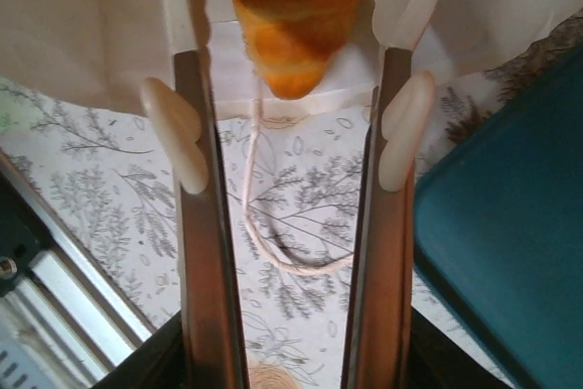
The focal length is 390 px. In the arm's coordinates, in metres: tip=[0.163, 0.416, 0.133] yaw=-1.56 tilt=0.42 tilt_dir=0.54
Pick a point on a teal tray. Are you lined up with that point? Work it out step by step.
Teal tray: pixel (512, 207)
Where the gripper would land: (294, 321)
Error right in the image ≈ 0.083 m
Error up in the image ≈ 0.012 m
Image right, in the arm's axes = (cos(yaw), sin(yaw)) = (cos(-1.56), sin(-1.56)) = (0.011, -1.000)
Image up, in the arm's axes = (-sin(yaw), cos(yaw)) = (1.000, 0.011)
Move = error right × image right + error up × image up = 0.083 × (0.011, -1.000) + 0.012 × (1.000, 0.011) = (0.013, -0.083) m
Target = tip + move = (0.163, 0.416) + (0.013, -0.083) = (0.176, 0.333) m
Distance to move = √(0.013² + (-0.083)²) = 0.084 m
Lined up (within 0.02 m)? 0.084 ≥ 0.02, so no
